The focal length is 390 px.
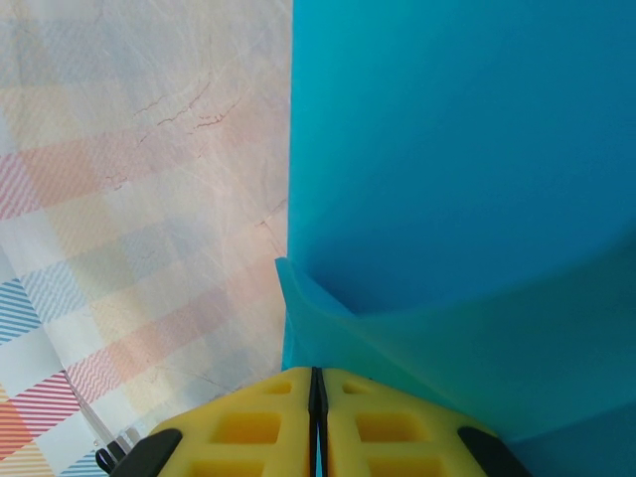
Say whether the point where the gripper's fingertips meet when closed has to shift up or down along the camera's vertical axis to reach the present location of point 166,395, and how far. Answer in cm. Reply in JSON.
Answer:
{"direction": "down", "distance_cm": 4.9}

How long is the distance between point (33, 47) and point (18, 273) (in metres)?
0.494

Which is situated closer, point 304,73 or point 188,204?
point 304,73

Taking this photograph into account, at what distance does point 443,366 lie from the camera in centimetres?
6.1

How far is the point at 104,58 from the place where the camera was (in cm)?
10.7

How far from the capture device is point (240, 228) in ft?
0.304

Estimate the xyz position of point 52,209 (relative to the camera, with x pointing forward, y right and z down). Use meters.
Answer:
(0.225, -0.152, -0.018)

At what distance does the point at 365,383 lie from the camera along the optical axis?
79 mm

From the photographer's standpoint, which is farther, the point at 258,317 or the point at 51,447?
the point at 51,447

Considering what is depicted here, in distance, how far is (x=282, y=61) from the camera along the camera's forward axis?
6.4cm

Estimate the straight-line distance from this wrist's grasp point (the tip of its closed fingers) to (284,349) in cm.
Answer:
1.4

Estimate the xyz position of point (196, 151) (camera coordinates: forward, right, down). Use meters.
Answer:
(0.093, -0.028, -0.021)

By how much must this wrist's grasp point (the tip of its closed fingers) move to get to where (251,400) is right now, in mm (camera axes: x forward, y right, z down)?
(-21, -13, -6)

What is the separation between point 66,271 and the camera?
0.272 m

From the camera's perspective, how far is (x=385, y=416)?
2.58 inches

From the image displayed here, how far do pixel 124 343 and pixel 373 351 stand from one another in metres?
0.205

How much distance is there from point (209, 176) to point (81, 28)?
6.2 centimetres

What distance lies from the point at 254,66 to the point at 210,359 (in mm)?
107

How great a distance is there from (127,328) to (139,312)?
0.120 feet

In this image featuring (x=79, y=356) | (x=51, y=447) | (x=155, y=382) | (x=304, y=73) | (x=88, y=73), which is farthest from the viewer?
(x=51, y=447)

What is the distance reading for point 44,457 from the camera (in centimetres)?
64.1

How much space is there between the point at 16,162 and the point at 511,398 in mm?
295

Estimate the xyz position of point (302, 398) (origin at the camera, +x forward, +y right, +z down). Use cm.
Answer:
(7.1, -0.2, 2.9)

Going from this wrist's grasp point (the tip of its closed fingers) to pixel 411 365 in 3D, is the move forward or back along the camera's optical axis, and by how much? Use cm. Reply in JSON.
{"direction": "back", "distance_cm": 2.7}

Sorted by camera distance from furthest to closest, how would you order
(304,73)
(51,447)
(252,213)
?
(51,447) > (252,213) > (304,73)

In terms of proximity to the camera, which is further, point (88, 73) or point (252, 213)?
point (88, 73)

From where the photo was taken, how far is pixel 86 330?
12.14 inches
